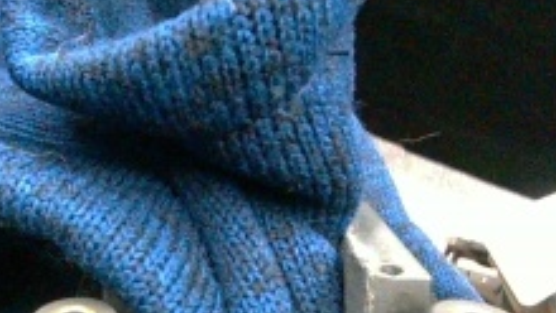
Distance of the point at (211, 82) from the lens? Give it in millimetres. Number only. 73
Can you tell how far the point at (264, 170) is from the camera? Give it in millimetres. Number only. 82
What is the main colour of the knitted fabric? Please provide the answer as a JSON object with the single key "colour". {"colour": "blue"}
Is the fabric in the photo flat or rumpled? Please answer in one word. Rumpled
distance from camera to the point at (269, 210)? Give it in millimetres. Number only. 87
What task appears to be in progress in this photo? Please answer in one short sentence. A gripper appears to be handling a piece of knitted fabric.
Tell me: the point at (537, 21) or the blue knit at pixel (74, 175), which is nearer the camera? blue knit at pixel (74, 175)
